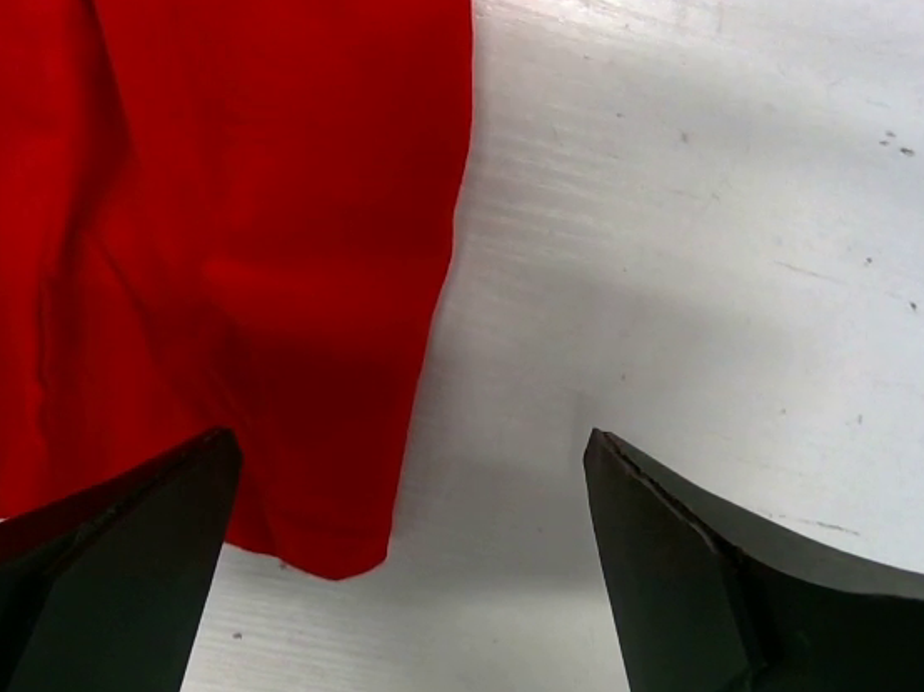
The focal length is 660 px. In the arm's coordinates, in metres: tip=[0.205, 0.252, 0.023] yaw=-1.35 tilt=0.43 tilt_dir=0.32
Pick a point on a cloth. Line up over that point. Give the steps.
Cloth: at (184, 172)
Spot straight below the gripper: (414, 427)
Offset right in the image ≈ -0.044 m
Offset up in the image ≈ 0.060 m
Image right, in the arm's axes = (cos(yaw), sin(yaw)) = (cos(-1.35), sin(-1.35)) = (0.219, -0.976)
Image up, in the arm's axes = (-sin(yaw), cos(yaw)) = (0.976, 0.219)
Move = offset right * image right + offset up * image up = -0.044 * (0.219, -0.976) + 0.060 * (0.976, 0.219) = (0.049, 0.056) m
New position = tip + move = (0.205, 0.252) + (0.049, 0.056) = (0.254, 0.308) m
Distance to move = sqrt(0.049^2 + 0.056^2) = 0.074 m
Lined up before moving (within 0.02 m)? 0.074 >= 0.02, so no
